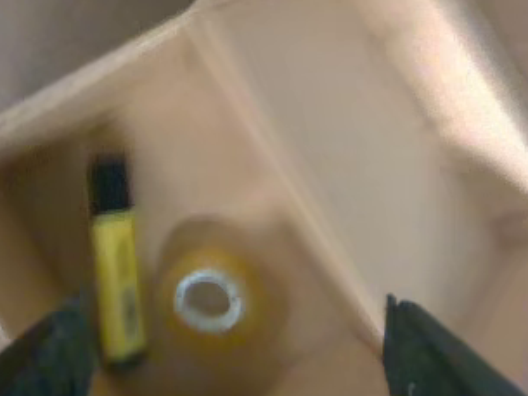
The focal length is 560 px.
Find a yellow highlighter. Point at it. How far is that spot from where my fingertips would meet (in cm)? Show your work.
Where the fingertips would meet: pixel (239, 328), depth ≈ 9.5 cm
Yellow highlighter: pixel (109, 185), depth ≈ 30.7 cm
Forward = object depth - fingertip depth = 30.7 - 9.5 = 21.2 cm
Right of the fingertips ≈ -7.1 cm
Down from the fingertips ≈ 0.0 cm
Total distance = √(forward² + right² + down²) = √(21.2² + (-7.1)² + 0.0²) = 22.4 cm
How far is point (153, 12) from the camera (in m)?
0.319
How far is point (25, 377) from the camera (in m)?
0.067
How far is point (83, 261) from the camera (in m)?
0.311
